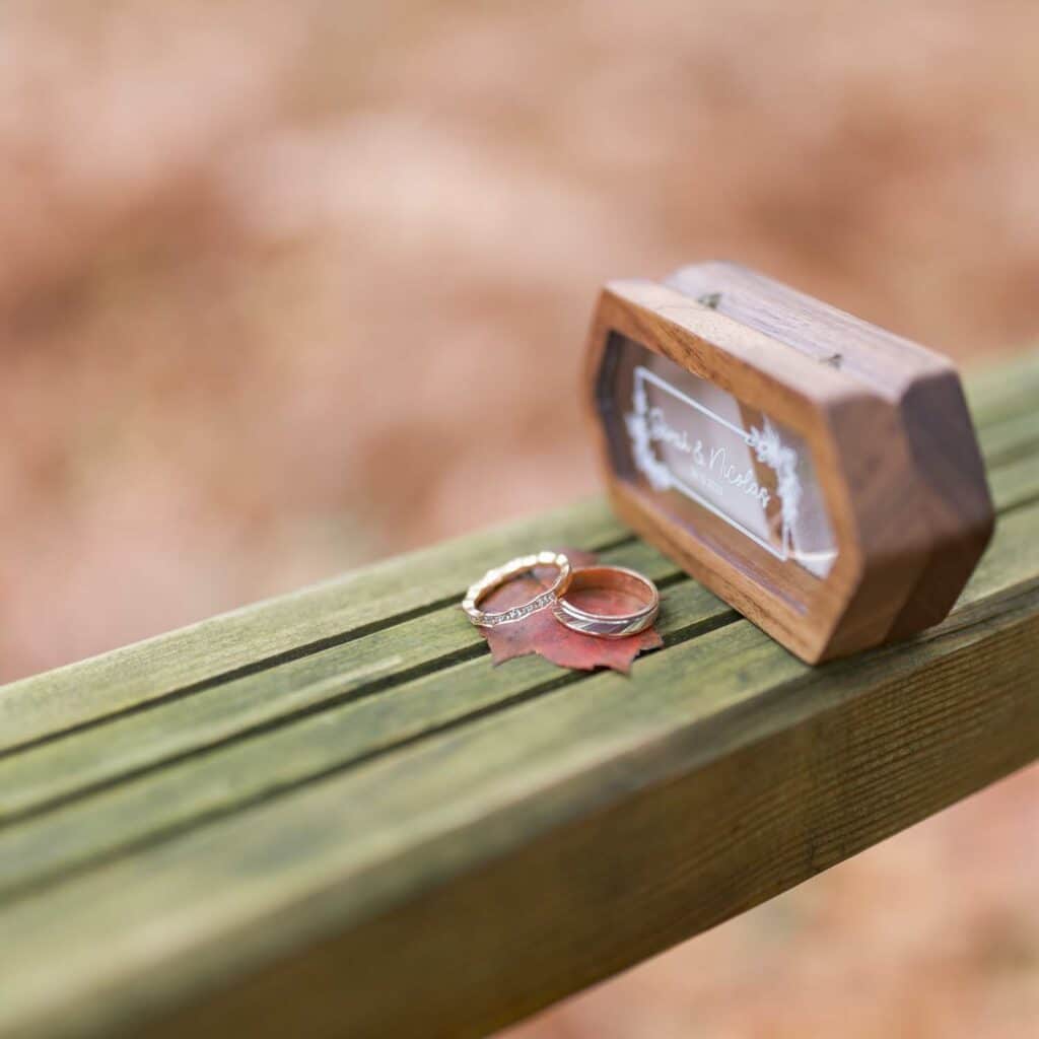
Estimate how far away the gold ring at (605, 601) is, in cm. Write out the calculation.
Endpoints: (553, 602), (660, 601)
Actual size ≈ 2.2 cm
Apparent size = √((660 − 553)² + (602 − 601)²) = 107 px
Focal length ≈ 2690 px
Depth = focal length × actual size ÷ apparent size = 2690 × 2.2 ÷ 107 = 55.3 cm
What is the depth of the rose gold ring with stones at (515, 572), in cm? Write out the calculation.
Endpoints: (465, 614), (571, 563)
Actual size ≈ 2.5 cm
Apparent size = √((571 − 465)² + (614 − 563)²) = 118 px
Depth = focal length × actual size ÷ apparent size = 2690 × 2.5 ÷ 118 = 57.0 cm
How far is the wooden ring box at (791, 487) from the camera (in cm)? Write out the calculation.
Endpoints: (602, 461), (983, 461)
Actual size ≈ 7.8 cm
Apparent size = 983 − 602 = 381 px
Depth = focal length × actual size ÷ apparent size = 2690 × 7.8 ÷ 381 = 55.1 cm
